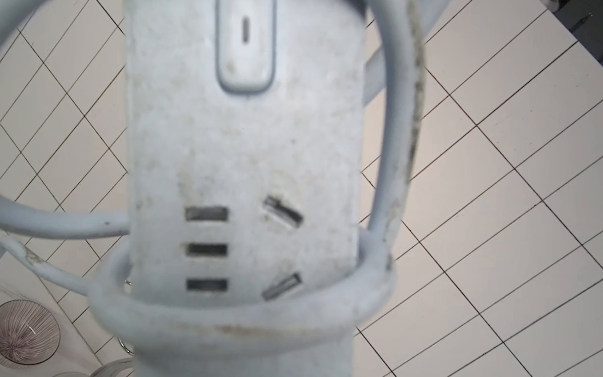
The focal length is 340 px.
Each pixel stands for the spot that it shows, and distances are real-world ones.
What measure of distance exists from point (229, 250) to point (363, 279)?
0.089 feet

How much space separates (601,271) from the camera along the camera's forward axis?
536 millimetres

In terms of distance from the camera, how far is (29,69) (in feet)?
2.01

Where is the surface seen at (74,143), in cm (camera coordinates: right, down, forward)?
(-44.8, -8.5, 61.0)

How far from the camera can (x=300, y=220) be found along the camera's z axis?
0.07m

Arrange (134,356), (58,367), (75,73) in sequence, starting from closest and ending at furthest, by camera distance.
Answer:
(134,356)
(58,367)
(75,73)

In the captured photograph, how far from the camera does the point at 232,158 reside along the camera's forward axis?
0.209ft

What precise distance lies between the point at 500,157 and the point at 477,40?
0.519 ft

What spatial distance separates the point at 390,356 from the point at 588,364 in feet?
0.84

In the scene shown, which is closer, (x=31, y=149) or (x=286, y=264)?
(x=286, y=264)

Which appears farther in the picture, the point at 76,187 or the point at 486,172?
the point at 76,187

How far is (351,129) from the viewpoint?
0.07m

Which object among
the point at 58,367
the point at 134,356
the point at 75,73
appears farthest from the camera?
the point at 75,73

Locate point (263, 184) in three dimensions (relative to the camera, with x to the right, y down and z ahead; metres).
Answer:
(-0.008, 0.000, 0.065)

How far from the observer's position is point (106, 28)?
23.28 inches

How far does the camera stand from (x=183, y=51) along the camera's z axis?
0.06 metres

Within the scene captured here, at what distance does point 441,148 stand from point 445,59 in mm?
118

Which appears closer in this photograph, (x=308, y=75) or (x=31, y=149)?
(x=308, y=75)

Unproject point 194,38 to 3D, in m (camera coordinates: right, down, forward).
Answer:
(-0.019, -0.025, 0.060)

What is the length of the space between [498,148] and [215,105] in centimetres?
56.9

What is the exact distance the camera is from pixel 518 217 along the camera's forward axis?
549 millimetres

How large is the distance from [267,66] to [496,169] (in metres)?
0.56

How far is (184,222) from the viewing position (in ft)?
0.21
